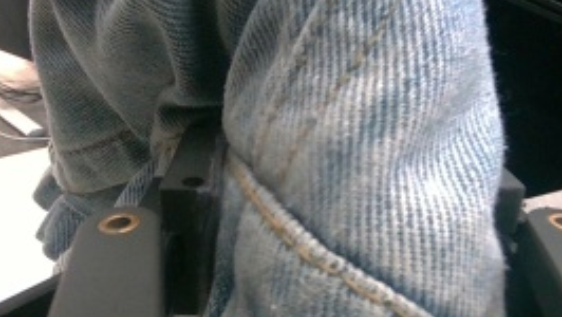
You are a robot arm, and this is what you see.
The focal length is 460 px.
How far back from the lens is the faded blue denim garment at (347,153)? Report lengths in metres. Just the number. 0.069
How far does the camera sit from the spot at (486,315)? Report lengths in metres. Just the number. 0.069
Guess how far the spot at (263,282) is from the lens. Report lengths in metres. Just the number. 0.072
Verify: the spot at (22,176) has smaller depth from the camera than the spot at (489,117). (Y/N) N
Please verify whether the lens is less than 0.05 meters from the spot at (248,138). (Y/N) N
Compute the depth of the spot at (339,1) in camera coordinates. Report lengths in metres. Just the number. 0.071
Could you estimate how far the spot at (455,85) is from the camera? Report lengths in metres. Just the number. 0.072
